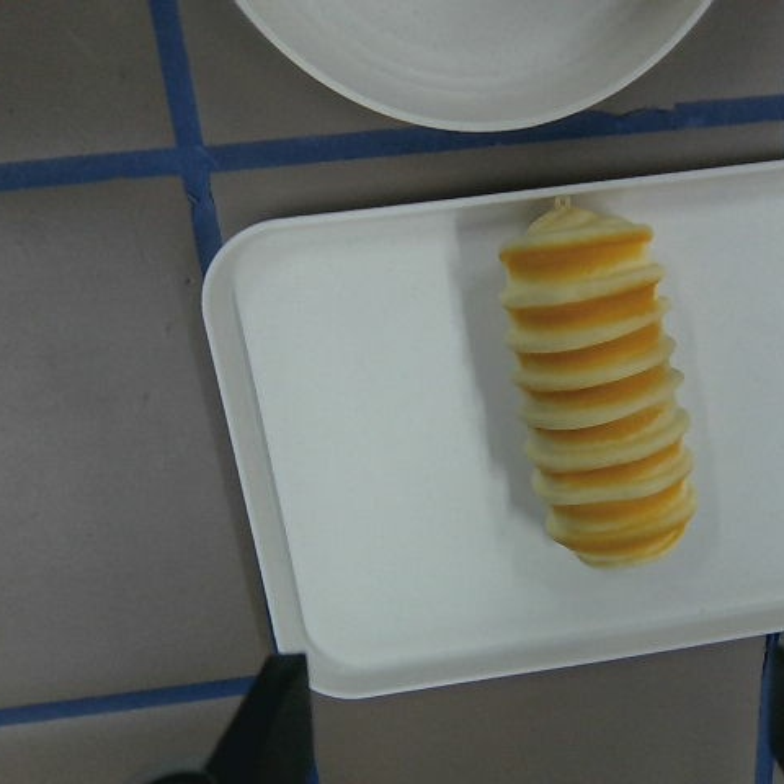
Compute the lateral displacement of the tray @ x=412, y=567 from the center of the fingertips.
[A] left by 1.7 inches
[B] right by 1.7 inches

A

How deep is the tray @ x=412, y=567 relative to the fingertips, in the gripper's pointing direction?
[A] 10.7 inches
[B] 15.8 inches
[C] 5.0 inches
[D] 7.3 inches

D

